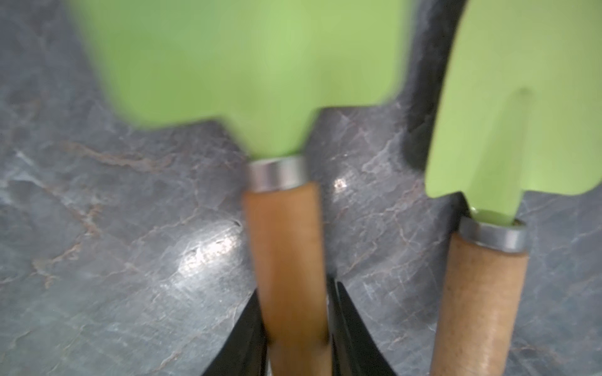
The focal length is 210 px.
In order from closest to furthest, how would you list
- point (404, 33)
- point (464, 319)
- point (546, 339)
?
point (404, 33), point (464, 319), point (546, 339)

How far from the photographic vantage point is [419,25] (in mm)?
61

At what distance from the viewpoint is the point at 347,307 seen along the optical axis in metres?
0.080

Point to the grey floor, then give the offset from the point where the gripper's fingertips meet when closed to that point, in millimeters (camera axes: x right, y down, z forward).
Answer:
(130,227), offset (-63, -35, -16)

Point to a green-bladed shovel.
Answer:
(283, 227)

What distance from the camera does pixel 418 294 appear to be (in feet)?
0.350

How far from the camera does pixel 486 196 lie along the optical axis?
0.248 ft

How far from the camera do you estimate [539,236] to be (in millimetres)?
98

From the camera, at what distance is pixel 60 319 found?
0.093 meters

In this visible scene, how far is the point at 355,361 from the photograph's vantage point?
0.062 metres

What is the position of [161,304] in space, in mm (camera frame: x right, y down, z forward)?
(-61, 51, 95)

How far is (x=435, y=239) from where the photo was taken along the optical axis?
0.308ft

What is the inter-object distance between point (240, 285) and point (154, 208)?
47 millimetres

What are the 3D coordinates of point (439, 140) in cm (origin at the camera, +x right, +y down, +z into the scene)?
(4.5, -1.2, 6.6)

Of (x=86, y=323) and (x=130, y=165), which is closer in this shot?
(x=130, y=165)

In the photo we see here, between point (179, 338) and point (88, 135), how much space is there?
94 millimetres

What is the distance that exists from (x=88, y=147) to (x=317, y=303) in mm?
86

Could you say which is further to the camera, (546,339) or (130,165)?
(546,339)
